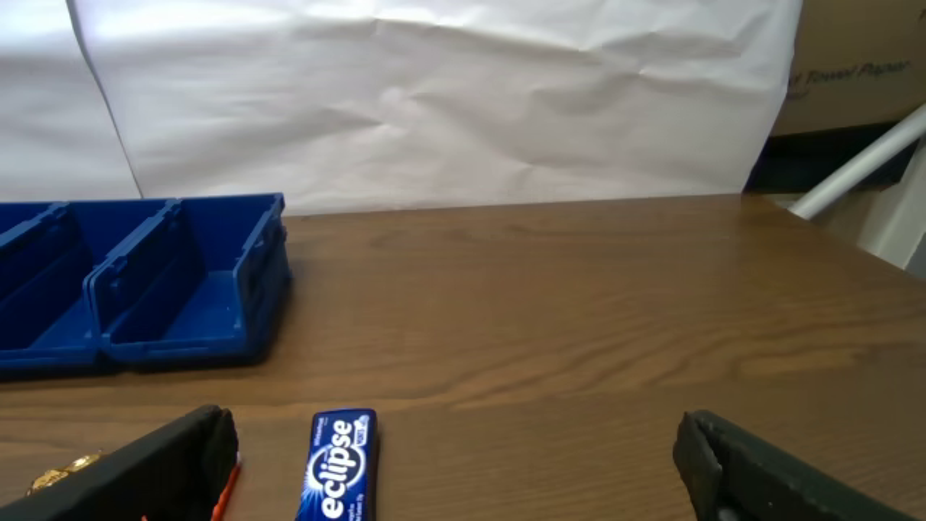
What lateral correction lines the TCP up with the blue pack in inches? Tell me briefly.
Probably 2.6 inches to the left.
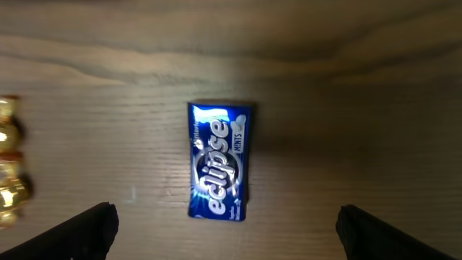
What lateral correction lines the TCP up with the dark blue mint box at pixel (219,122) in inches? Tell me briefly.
Probably 0.3 inches to the left.
